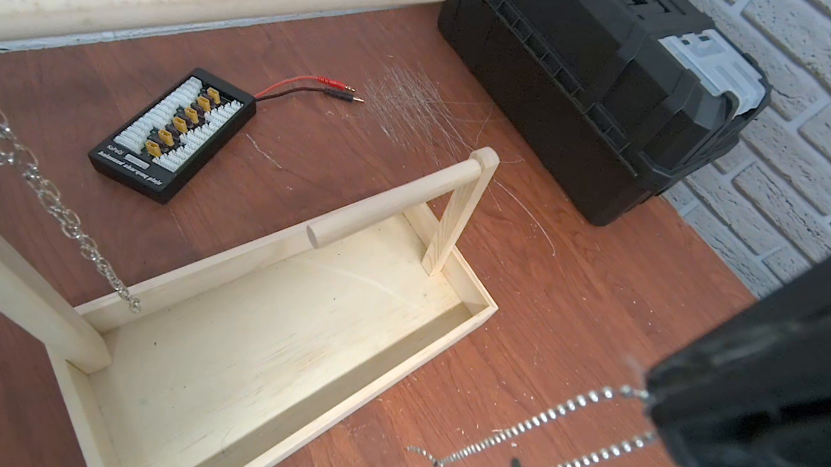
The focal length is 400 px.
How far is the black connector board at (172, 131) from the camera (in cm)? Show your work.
True size ≈ 14.1 cm
Edges: (121, 183), (224, 81)
Size in the image = √((224 − 121)² + (183 − 81)²) = 145 px
Distance from the camera = focal length × true size / size in the image = 400 × 14.1 / 145 = 38.9 cm
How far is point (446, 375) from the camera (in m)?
0.364
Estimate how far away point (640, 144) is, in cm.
42.3
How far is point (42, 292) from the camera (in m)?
0.207
